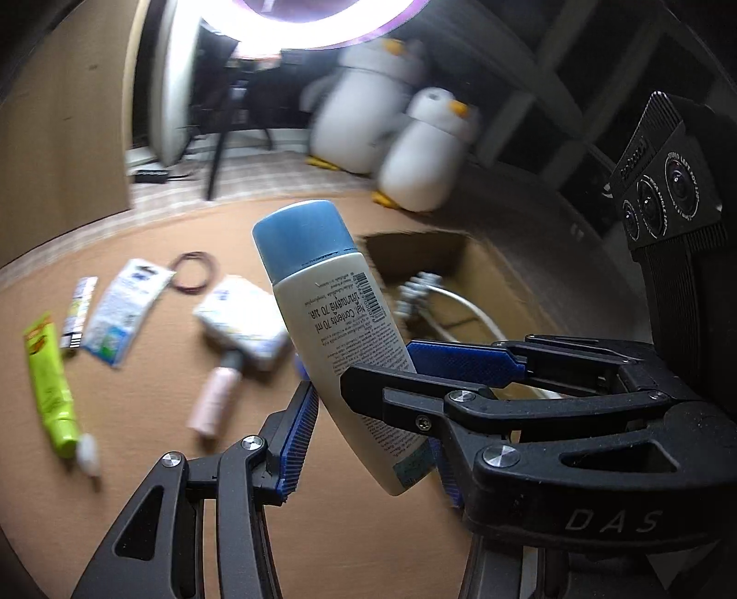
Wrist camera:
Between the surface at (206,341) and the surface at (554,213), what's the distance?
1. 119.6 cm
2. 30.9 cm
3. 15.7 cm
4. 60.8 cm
1.
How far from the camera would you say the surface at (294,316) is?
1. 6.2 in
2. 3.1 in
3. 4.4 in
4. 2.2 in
3.
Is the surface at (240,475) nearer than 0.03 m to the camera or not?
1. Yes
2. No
2.
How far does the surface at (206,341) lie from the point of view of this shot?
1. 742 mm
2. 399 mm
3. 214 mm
3.
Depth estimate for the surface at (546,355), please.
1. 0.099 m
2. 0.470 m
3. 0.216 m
1.
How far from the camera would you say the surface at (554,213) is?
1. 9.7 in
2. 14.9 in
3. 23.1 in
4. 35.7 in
4.
